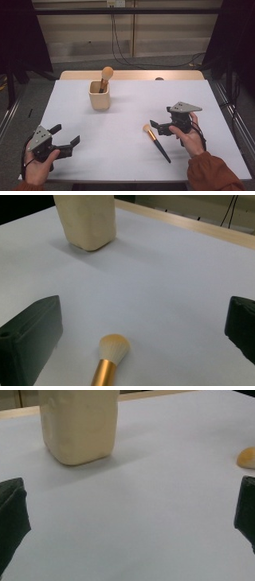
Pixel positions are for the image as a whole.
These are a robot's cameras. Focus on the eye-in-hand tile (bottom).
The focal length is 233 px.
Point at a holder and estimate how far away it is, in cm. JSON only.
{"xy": [79, 413], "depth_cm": 25.4}
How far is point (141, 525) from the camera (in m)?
0.23
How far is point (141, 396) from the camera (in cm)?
62.1
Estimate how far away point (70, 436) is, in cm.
26.7
